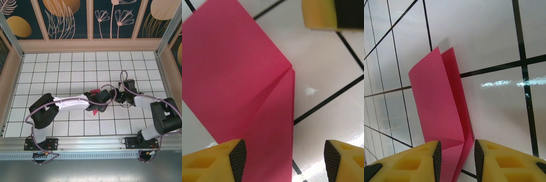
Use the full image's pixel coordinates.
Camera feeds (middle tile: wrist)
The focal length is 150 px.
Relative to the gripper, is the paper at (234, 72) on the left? yes
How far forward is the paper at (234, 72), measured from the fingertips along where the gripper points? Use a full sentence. Projected onto the approach axis, the distance from the fingertips to the paper at (234, 72) comes to 2.4 inches.
